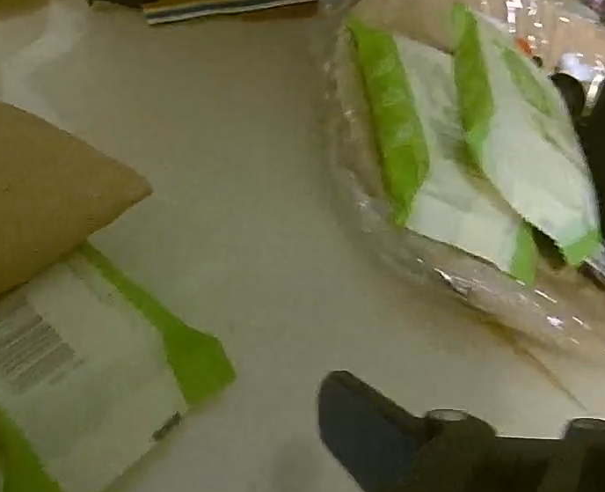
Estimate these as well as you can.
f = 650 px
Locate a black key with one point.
There isn't a black key in this view.

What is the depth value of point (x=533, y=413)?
Approximately 19.3 centimeters.

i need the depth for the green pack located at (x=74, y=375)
Its depth is about 14.1 centimeters.

